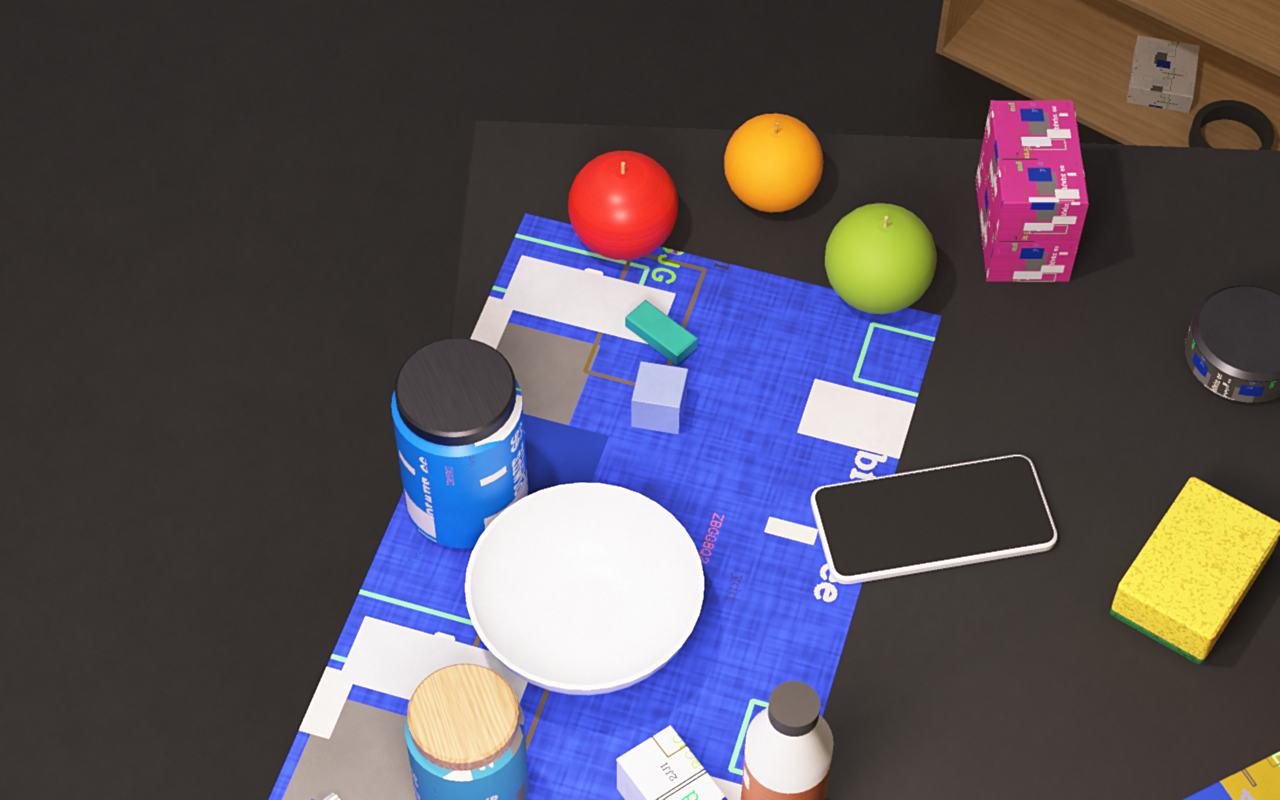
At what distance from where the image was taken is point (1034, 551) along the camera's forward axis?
62.96 inches

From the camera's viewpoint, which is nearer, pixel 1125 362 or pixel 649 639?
pixel 649 639

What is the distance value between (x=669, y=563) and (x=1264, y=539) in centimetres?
39.7

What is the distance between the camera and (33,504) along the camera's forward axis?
246.3cm

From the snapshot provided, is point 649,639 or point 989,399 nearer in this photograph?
point 649,639

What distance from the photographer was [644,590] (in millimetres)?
1576

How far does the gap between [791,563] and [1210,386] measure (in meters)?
0.335

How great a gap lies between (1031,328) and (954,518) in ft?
0.599

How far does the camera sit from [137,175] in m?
2.719

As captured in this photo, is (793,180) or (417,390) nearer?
(417,390)

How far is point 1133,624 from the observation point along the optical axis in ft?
5.138

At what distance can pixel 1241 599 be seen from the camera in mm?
1566

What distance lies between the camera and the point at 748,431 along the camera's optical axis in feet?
5.441

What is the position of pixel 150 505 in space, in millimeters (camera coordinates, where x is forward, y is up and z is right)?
(2462, -111, -513)

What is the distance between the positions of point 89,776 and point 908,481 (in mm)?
1026

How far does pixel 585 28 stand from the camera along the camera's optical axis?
2854 mm

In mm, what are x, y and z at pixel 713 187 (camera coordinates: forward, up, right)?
(1786, 162, 56)
